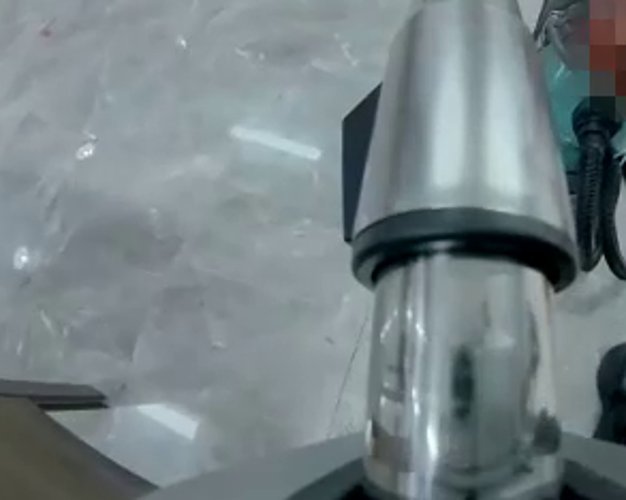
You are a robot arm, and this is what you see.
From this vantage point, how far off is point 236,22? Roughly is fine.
Roughly 98 centimeters from the viewpoint.

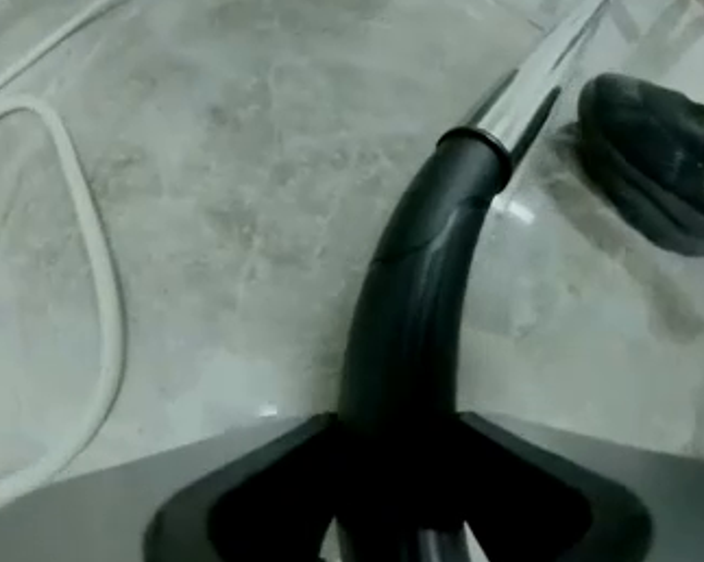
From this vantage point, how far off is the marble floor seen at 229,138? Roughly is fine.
Roughly 14 centimeters from the viewpoint.

